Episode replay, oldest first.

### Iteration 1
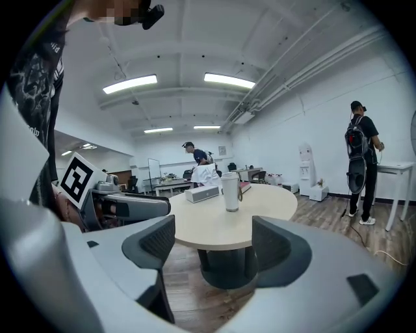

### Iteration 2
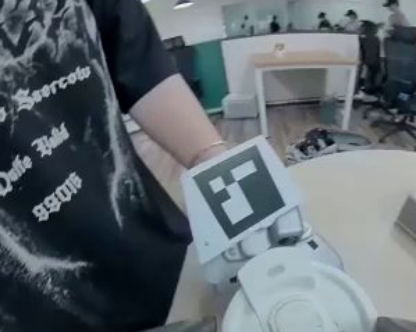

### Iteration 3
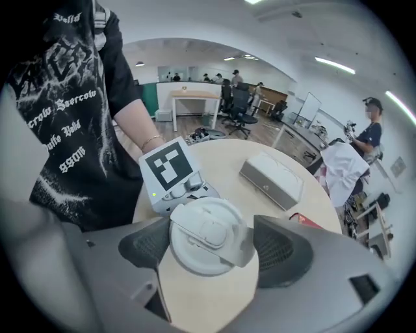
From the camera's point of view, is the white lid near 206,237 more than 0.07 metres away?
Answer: yes
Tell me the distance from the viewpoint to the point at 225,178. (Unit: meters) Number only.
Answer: 0.38
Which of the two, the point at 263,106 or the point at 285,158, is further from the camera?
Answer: point at 263,106
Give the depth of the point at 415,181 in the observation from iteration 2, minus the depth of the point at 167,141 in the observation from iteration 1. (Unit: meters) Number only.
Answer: -4.87
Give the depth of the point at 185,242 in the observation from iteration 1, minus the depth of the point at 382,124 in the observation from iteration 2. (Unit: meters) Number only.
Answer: -1.69
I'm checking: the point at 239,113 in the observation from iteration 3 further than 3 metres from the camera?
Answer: no
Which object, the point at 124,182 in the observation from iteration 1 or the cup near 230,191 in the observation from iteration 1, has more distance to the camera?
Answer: point at 124,182 in the observation from iteration 1
